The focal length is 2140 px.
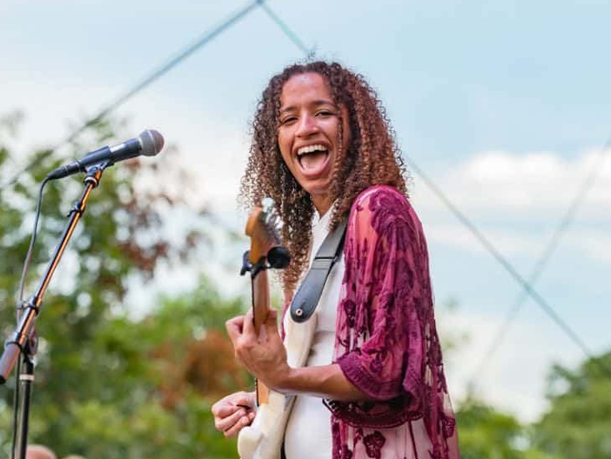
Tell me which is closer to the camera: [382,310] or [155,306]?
[382,310]

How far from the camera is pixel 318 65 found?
5.16 meters

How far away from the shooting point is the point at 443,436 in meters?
4.45

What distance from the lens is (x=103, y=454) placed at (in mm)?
30491

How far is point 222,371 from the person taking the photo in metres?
34.5

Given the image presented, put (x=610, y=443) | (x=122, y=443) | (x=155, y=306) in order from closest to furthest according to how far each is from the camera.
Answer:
(x=122, y=443) → (x=610, y=443) → (x=155, y=306)

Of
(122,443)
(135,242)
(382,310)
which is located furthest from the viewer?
(122,443)

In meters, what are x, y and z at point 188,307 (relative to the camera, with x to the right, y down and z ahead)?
(-3.17, 2.12, 58.29)

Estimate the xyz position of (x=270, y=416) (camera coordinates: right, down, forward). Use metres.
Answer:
(-0.08, 0.40, 4.60)

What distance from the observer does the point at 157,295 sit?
2516 inches

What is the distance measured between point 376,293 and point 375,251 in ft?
0.30

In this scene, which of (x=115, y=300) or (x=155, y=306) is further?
(x=155, y=306)

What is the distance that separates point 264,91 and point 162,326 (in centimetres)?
4283

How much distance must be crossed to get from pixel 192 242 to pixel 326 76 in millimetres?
18843

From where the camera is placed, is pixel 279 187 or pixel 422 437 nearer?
pixel 422 437

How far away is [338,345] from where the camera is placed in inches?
172

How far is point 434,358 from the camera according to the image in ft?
14.6

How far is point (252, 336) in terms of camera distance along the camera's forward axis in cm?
402

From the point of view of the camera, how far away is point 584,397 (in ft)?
175

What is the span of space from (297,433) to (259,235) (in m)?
0.72

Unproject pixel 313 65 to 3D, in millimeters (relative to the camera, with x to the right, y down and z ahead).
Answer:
(20, -394, 5163)

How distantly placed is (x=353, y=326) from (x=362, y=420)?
7.8 inches

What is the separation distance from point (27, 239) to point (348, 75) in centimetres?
1953
